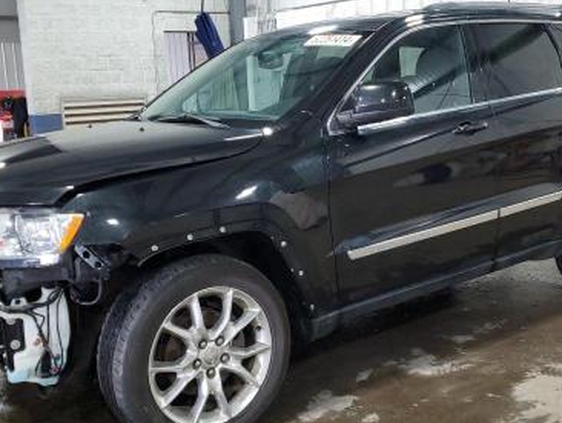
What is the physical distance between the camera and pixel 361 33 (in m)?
3.37

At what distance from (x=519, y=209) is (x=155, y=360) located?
1.92m

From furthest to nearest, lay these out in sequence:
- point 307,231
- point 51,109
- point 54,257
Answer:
point 51,109
point 307,231
point 54,257

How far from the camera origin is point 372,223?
10.2ft

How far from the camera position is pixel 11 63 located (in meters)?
17.2

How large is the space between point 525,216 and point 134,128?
74.8 inches

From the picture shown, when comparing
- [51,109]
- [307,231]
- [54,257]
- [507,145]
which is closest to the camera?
[54,257]

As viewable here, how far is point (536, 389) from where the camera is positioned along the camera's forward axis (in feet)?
10.5

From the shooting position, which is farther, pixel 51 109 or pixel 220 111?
pixel 51 109

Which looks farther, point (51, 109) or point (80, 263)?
point (51, 109)

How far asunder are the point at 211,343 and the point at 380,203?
0.91m

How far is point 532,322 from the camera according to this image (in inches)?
159

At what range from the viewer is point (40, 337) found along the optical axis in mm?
2619

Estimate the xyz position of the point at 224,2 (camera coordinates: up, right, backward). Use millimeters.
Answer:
(3515, -944, -13032)

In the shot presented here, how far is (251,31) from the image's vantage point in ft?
41.1

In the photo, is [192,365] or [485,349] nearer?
[192,365]

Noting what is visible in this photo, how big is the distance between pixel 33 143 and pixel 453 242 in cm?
183

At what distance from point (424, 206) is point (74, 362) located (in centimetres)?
156

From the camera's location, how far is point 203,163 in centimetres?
272

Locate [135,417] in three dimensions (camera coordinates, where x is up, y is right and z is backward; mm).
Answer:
(-703, -495, -2605)

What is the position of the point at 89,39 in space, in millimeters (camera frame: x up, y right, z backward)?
(2580, -2870, -11606)

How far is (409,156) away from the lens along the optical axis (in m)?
3.20

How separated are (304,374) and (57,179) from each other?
60.5 inches
